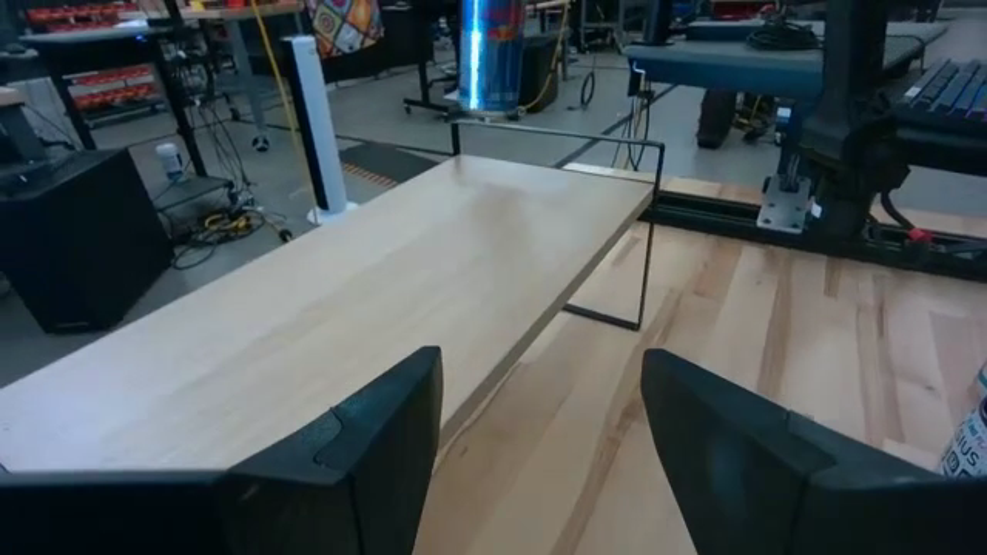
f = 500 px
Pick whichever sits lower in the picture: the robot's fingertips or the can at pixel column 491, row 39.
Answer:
the robot's fingertips
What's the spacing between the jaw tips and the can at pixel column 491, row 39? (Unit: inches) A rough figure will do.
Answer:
13
